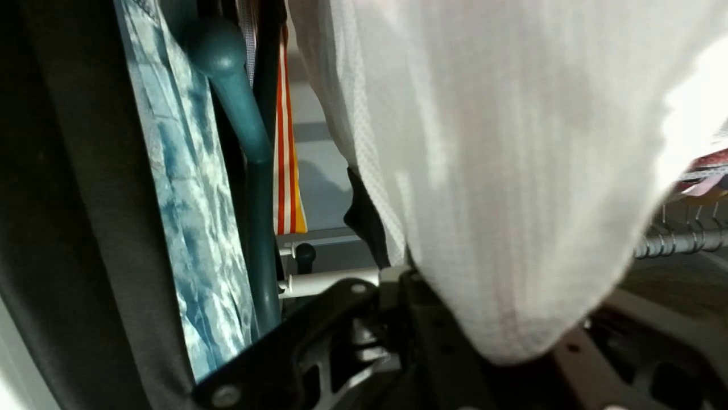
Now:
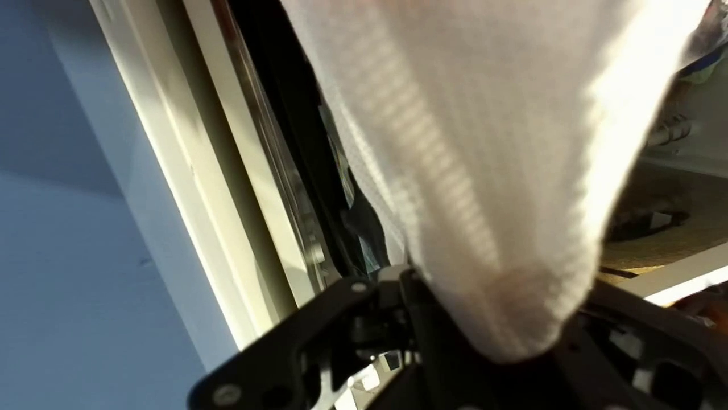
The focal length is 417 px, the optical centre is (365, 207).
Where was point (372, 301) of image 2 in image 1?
on the gripper
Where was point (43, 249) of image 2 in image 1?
out of view
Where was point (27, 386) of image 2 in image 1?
out of view
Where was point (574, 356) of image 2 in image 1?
on the gripper
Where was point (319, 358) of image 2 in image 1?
on the gripper
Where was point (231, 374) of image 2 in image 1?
on the gripper
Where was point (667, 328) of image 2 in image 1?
on the gripper
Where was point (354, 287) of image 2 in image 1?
on the gripper
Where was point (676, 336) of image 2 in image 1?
on the gripper
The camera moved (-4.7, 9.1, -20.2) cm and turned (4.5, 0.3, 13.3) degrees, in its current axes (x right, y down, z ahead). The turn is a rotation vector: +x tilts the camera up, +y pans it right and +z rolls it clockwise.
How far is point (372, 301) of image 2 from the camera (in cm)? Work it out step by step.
In image 1: it moves with the camera, so can't triangulate
Estimated depth ≈ 11.7 cm
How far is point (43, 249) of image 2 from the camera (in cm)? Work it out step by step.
In image 1: out of view, so can't triangulate
Estimated depth ≈ 14.7 cm
